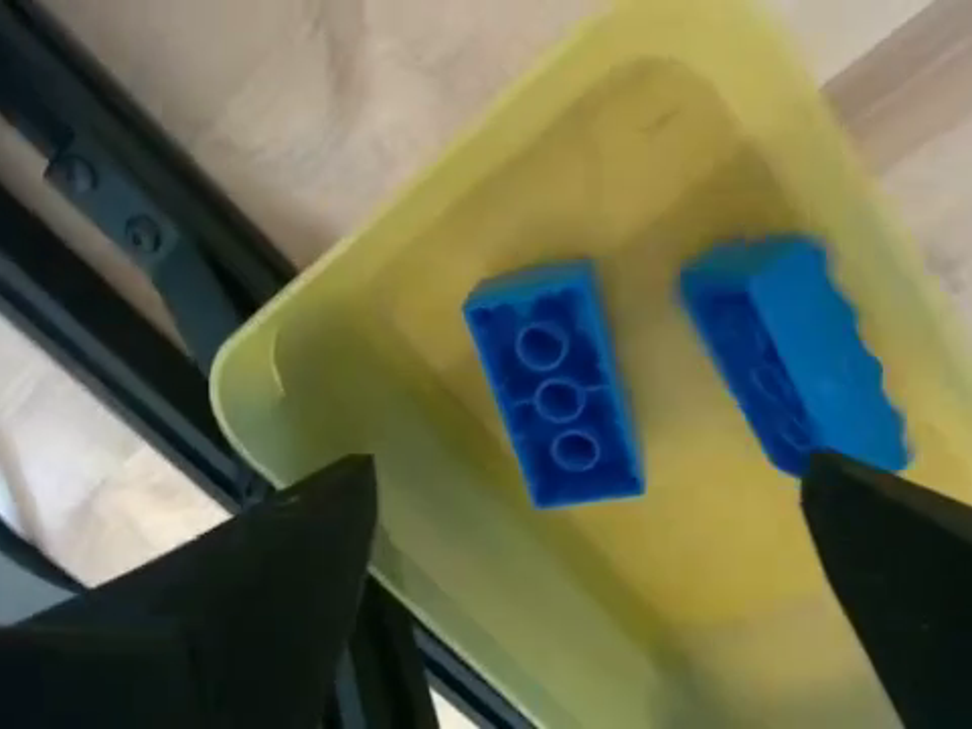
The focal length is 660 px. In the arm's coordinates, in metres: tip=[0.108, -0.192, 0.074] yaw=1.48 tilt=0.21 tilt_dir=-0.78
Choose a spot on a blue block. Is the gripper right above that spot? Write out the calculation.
Blue block: at (533, 314)
Spot straight below the gripper: (598, 335)
Gap right in the picture ≈ -0.016 m
Gap up in the picture ≈ 0.006 m
Picture right, in the arm's axes = (cos(yaw), sin(yaw)) = (cos(1.48), sin(1.48)) = (0.091, 0.996)
Picture up, in the arm's axes = (-sin(yaw), cos(yaw)) = (-0.996, 0.091)
Move = gap right × picture right + gap up × picture up = -0.016 × (0.091, 0.996) + 0.006 × (-0.996, 0.091) = (-0.007, -0.015) m
New position = tip + move = (0.108, -0.192) + (-0.007, -0.015) = (0.101, -0.207) m
Length of the move = √((-0.007)² + (-0.015)²) = 0.017 m
Lined up (within 0.02 m)? 0.017 < 0.02, so yes
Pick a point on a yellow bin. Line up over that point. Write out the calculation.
Yellow bin: at (642, 614)
Spot straight below the gripper: (598, 335)
Gap right in the picture ≈ 0.022 m
Gap up in the picture ≈ -0.127 m
Picture right, in the arm's axes = (cos(yaw), sin(yaw)) = (cos(1.48), sin(1.48)) = (0.091, 0.996)
Picture up, in the arm's axes = (-sin(yaw), cos(yaw)) = (-0.996, 0.091)
Move = gap right × picture right + gap up × picture up = 0.022 × (0.091, 0.996) + (-0.127) × (-0.996, 0.091) = (0.128, 0.010) m
New position = tip + move = (0.108, -0.192) + (0.128, 0.010) = (0.236, -0.182) m
Length of the move = √(0.128² + 0.010²) = 0.128 m
Already lined up (within 0.02 m)? 0.128 ≥ 0.02, so no
